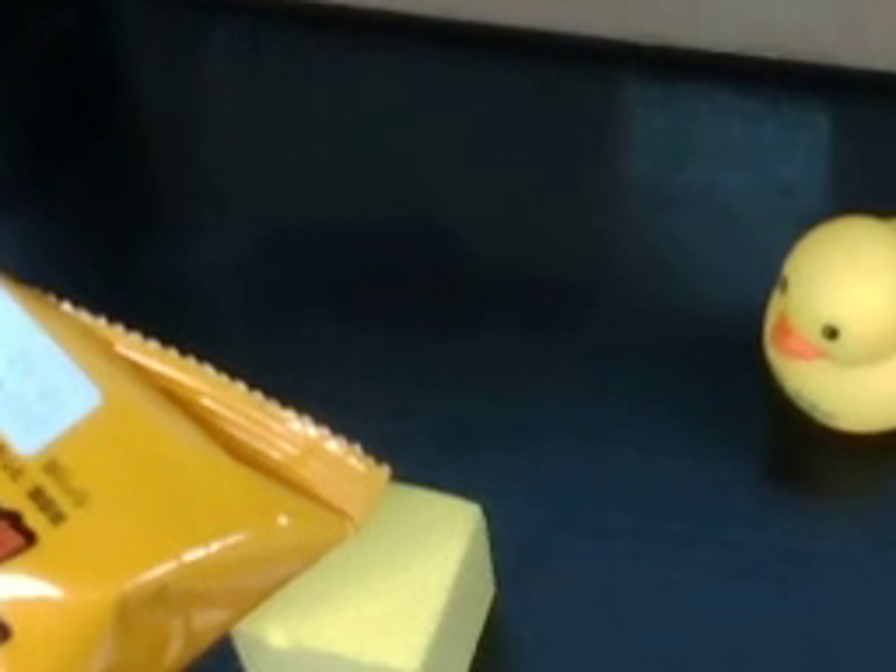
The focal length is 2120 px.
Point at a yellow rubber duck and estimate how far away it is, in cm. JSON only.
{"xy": [883, 302], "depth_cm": 41.5}
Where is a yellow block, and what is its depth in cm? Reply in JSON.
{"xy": [365, 645], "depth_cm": 36.9}
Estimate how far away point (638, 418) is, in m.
0.440
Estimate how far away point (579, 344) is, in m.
0.450
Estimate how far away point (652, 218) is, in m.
0.471
